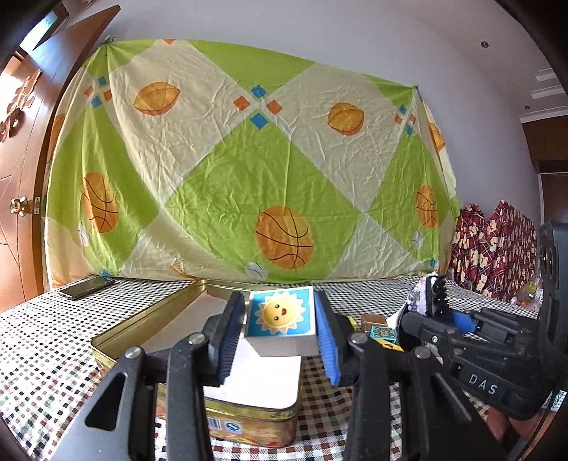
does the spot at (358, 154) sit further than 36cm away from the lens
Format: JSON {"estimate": true}
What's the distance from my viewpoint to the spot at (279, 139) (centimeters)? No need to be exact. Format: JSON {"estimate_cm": 53}
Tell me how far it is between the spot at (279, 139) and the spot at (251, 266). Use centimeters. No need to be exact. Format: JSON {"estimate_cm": 34}
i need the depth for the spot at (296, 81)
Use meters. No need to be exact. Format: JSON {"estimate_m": 0.52}
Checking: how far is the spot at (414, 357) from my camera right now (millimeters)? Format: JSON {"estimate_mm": 61}
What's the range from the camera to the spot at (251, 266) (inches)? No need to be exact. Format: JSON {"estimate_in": 22}
